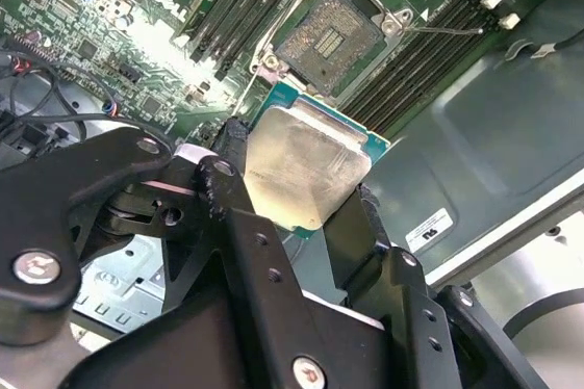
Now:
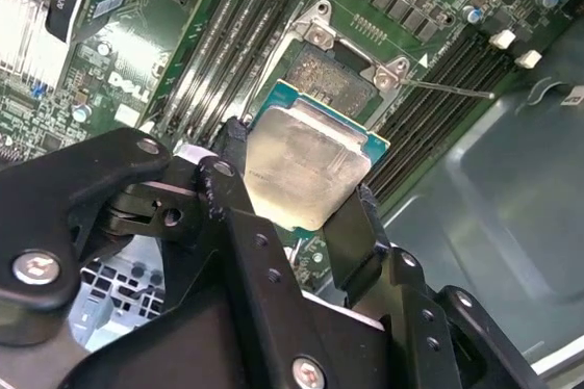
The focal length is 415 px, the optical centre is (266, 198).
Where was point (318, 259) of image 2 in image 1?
hidden
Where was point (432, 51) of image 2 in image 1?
[432, 7]
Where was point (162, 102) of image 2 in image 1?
[200, 19]
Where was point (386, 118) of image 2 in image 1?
[387, 63]
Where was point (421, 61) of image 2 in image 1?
[422, 15]
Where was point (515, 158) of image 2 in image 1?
[490, 102]
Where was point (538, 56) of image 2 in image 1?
[517, 19]
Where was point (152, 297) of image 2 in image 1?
hidden
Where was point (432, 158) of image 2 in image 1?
[420, 104]
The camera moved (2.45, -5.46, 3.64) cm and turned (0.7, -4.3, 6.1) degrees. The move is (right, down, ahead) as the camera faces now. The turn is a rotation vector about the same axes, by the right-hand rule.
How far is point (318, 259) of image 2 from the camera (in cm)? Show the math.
Match in image 1: hidden, so can't triangulate
Estimated depth ≈ 32.0 cm
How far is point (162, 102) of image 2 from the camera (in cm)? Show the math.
Match in image 1: (200, 19)
Lens distortion: small
Without the rotation = (200, 19) rotated by (-0.7, 4.3, -6.1) degrees = (214, 33)
Parallax in y = 33 − 102 = -69 px
Pixels from centre = 33 − 198 = -165 px
Depth = (focal length × move down − pixels from centre × move ahead) ÷ parallax = (415 × (-5.46) − (-165) × 3.64) ÷ (-69) = (-2265.9 − (-600.6)) ÷ (-69) = -1665.3 ÷ (-69) = 24.1 cm
